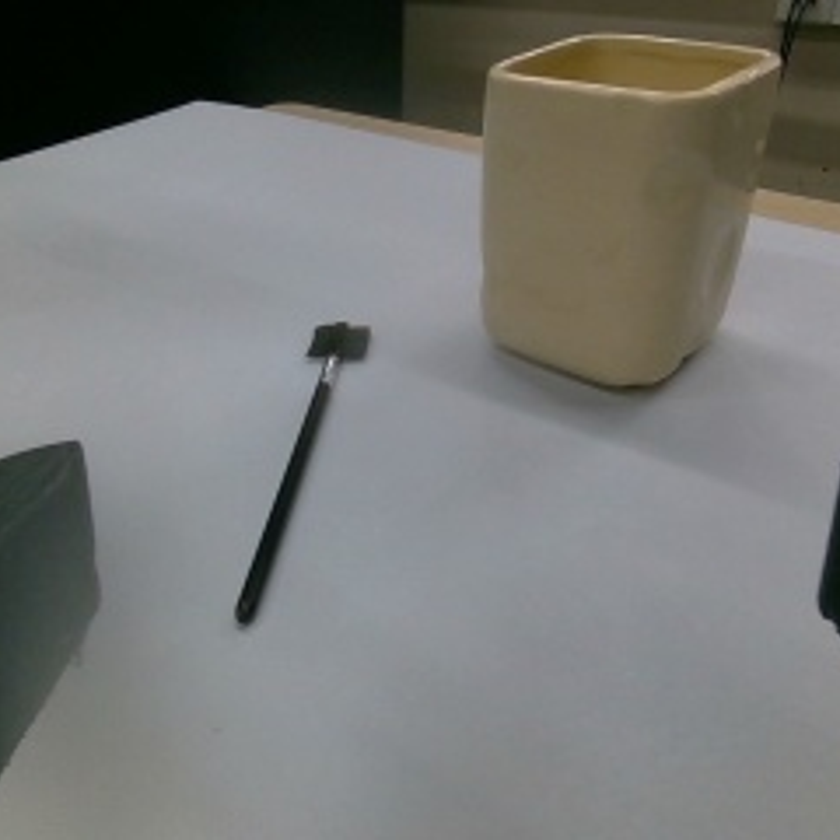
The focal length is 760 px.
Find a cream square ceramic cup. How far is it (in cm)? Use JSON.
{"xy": [628, 113], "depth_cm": 22.9}
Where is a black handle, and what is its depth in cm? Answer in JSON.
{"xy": [246, 607], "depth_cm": 21.2}
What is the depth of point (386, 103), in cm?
144.0
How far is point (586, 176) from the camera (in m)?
0.247
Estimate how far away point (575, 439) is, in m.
0.270
